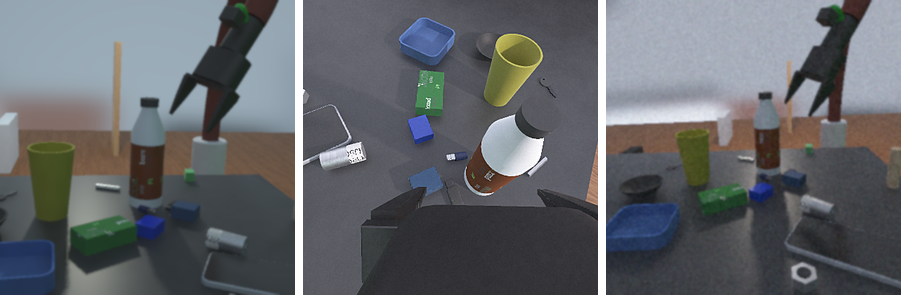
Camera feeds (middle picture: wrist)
How far to go forward till I'm level with the USB stick?
(A) 0.122m
(B) 0.038m
(C) 0.056m
(D) 0.083m
Answer: (A) 0.122m
tool tip to the block near [427, 180], distance please
(A) 0.270m
(B) 0.131m
(C) 0.064m
(D) 0.553m
Answer: (B) 0.131m
For the box near [429, 93], give the up-or-down offset from the gripper's boresight in the wrist image.
(A) down by 0.094m
(B) up by 0.094m
Answer: (B) up by 0.094m
I need to line up with the plug. How far sideways?
(A) right by 0.023m
(B) left by 0.023m
Answer: (B) left by 0.023m
Say how far the tool tip is from the driver bit.
(A) 0.090m
(B) 0.193m
Answer: (B) 0.193m
To grab the box near [429, 93], do I steer left or right?
(A) left
(B) right
Answer: (A) left
What about the battery, within 0.3m of the jaw tips?
(A) No
(B) Yes
Answer: (B) Yes
Could you tell me how far to the left or right the bottle is from the fingers?
(A) right by 0.027m
(B) left by 0.027m
Answer: (A) right by 0.027m
